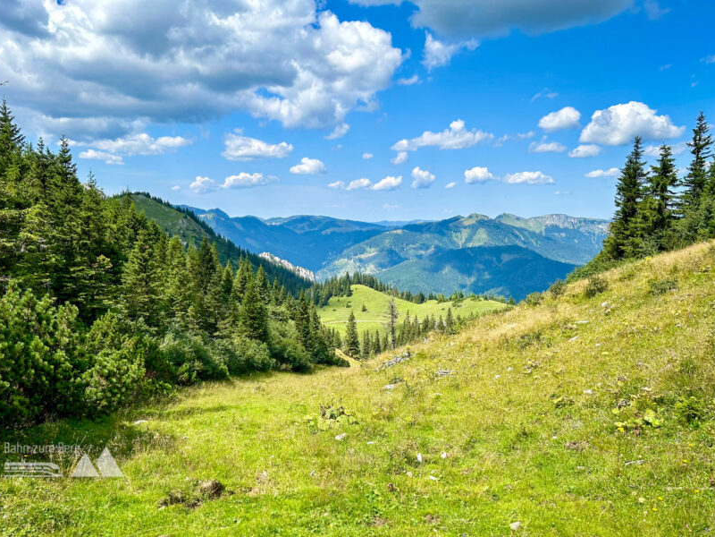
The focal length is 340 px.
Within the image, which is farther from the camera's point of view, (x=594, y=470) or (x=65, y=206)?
(x=65, y=206)

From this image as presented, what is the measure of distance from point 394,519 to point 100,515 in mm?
6995

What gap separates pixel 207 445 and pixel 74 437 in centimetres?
442

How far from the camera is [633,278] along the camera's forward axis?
2373 centimetres

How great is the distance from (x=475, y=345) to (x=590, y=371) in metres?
8.82

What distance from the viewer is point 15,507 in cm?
741

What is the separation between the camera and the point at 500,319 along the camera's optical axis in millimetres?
27940

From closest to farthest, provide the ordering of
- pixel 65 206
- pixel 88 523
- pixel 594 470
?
pixel 88 523 < pixel 594 470 < pixel 65 206

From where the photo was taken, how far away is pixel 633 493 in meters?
8.13

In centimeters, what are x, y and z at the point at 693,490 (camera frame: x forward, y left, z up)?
(763, -720, -478)

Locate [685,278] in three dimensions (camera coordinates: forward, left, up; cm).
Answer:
(2022, -1869, -59)

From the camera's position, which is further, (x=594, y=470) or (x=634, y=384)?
(x=634, y=384)

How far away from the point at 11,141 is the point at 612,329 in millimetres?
81211

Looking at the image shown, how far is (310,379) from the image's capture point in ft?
116

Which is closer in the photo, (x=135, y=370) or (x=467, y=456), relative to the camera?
(x=467, y=456)

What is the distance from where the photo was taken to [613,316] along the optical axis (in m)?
19.5

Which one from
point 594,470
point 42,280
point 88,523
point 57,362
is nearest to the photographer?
point 88,523

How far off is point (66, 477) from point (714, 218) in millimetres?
52100

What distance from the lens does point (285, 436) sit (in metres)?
14.1

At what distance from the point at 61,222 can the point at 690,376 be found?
46.6 metres

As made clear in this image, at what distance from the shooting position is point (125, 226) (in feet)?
204

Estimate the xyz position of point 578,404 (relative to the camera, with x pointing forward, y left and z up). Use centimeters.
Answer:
(1291, -810, -498)

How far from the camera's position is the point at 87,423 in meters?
13.4
